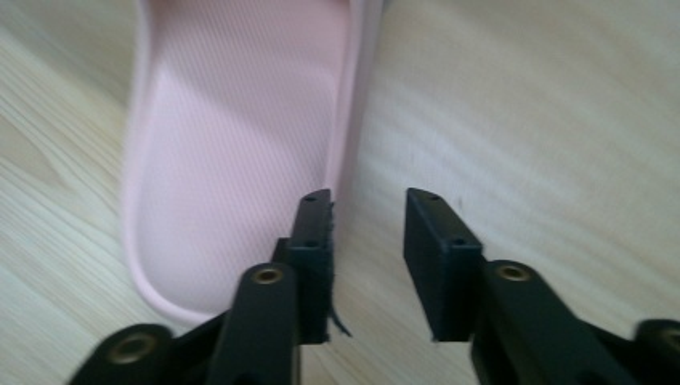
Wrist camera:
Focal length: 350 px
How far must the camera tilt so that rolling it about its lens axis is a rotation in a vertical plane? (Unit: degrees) 76
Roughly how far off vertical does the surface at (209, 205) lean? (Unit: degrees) 82
